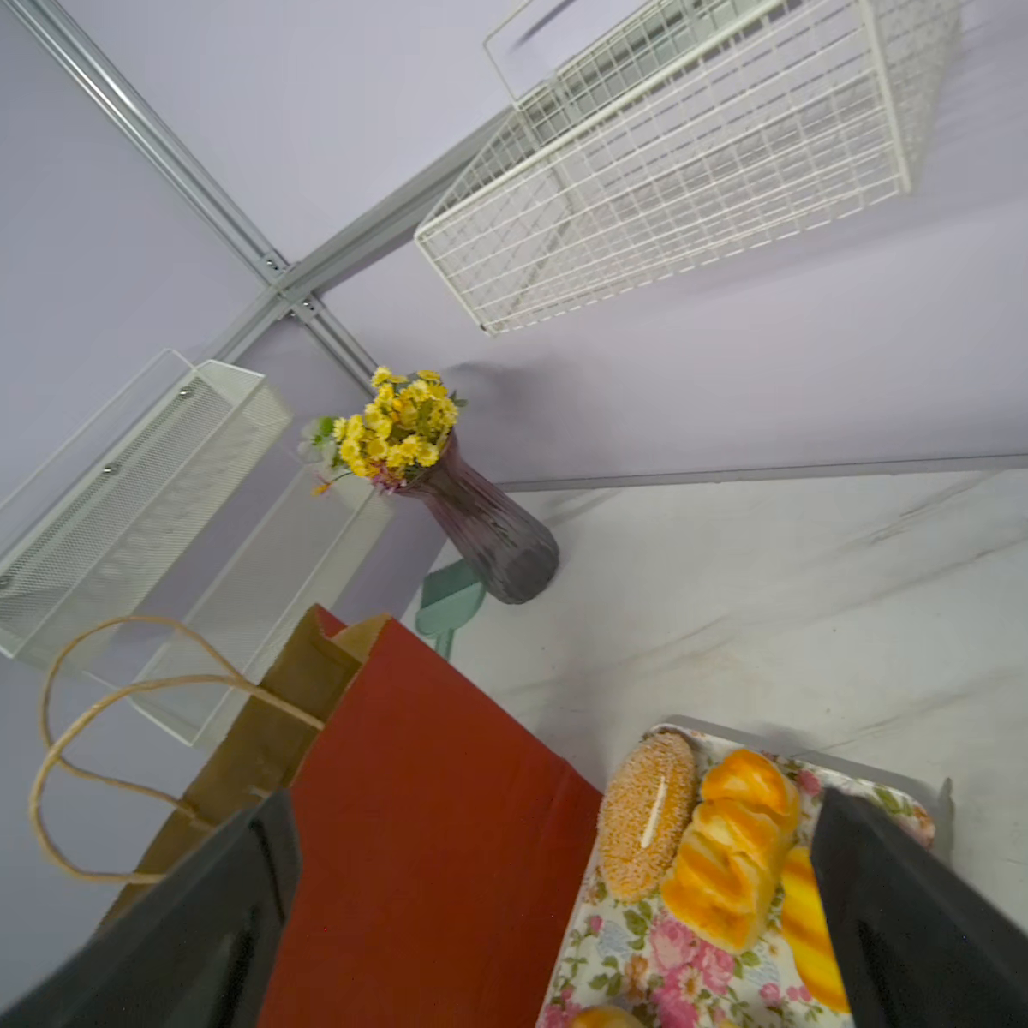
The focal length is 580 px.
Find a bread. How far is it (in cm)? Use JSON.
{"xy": [651, 786], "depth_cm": 42.3}
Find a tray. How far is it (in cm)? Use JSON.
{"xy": [634, 961], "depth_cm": 40.3}
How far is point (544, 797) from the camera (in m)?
0.46
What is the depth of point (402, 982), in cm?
35.0
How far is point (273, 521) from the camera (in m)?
0.78
